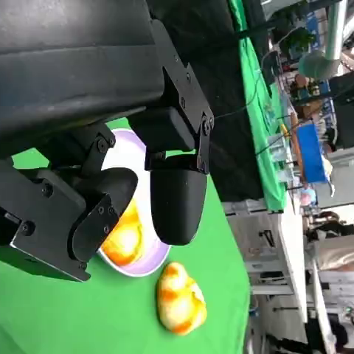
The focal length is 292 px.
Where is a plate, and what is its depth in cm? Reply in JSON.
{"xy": [151, 258], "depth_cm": 40.6}
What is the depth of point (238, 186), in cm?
111.7
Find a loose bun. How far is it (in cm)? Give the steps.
Location: (181, 299)
Endpoints: (161, 275), (195, 328)
Apparent size = sqrt((195 - 161)**2 + (328 - 275)**2) = 63 px
Actual size ~ 9.1 cm
Distance from the camera = focal length * actual size / apparent size = 292 * 9.1 / 63 = 42.2 cm
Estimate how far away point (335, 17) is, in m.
1.20
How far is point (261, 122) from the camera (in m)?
1.04
